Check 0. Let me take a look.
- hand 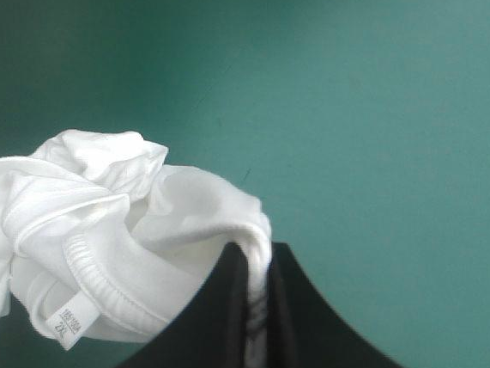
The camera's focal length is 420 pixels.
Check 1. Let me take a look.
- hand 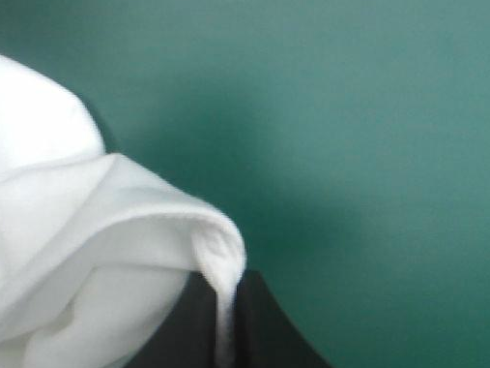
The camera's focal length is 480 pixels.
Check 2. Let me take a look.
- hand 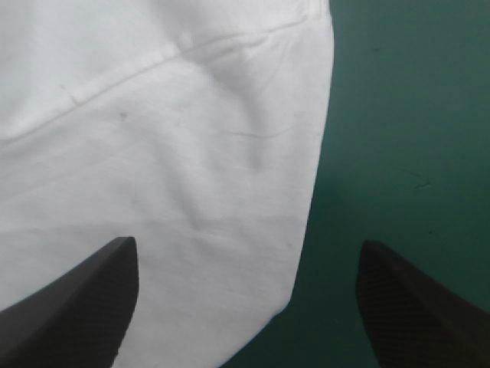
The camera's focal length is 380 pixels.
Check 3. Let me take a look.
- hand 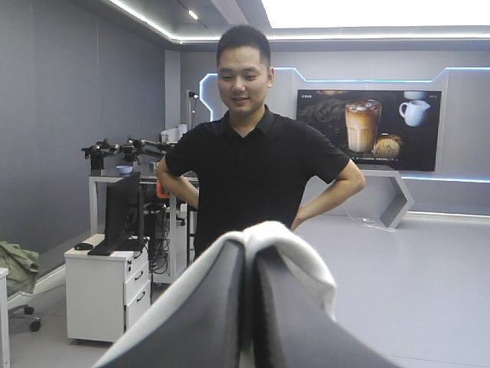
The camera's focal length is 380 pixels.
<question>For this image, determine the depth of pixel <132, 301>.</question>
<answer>Roughly 2.486 metres</answer>
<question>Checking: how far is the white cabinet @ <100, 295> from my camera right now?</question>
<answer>Roughly 2.363 metres</answer>
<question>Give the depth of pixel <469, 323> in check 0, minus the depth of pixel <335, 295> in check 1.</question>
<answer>0.171 metres</answer>
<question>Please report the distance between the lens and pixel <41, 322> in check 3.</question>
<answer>Roughly 2.763 metres</answer>
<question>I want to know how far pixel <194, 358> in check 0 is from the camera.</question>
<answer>Roughly 0.068 metres</answer>
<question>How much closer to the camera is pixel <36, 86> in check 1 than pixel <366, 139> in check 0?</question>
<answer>0.233 metres</answer>
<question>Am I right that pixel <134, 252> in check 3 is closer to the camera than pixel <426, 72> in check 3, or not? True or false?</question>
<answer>True</answer>
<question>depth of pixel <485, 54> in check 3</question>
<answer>Roughly 4.873 metres</answer>
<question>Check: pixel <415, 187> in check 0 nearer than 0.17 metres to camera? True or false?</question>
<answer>False</answer>
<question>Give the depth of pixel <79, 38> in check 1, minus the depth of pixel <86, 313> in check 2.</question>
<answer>0.067 metres</answer>
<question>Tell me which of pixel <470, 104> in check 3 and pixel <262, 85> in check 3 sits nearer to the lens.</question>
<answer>Pixel <262, 85> in check 3</answer>
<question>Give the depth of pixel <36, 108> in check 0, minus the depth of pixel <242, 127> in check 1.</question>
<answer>0.226 metres</answer>
